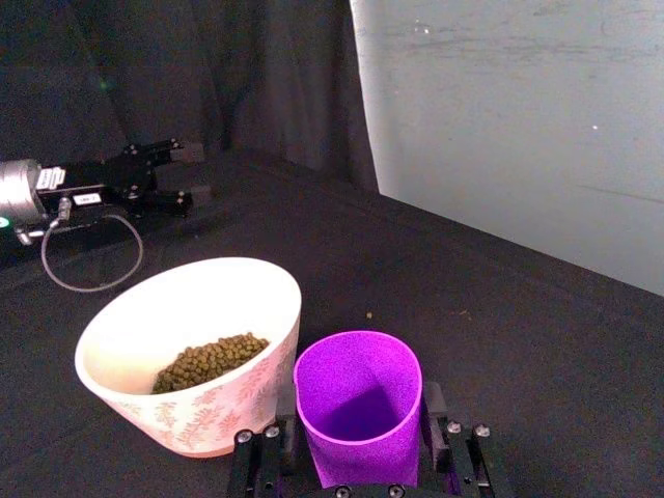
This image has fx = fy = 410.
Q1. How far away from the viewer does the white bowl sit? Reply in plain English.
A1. Depth: 260mm.

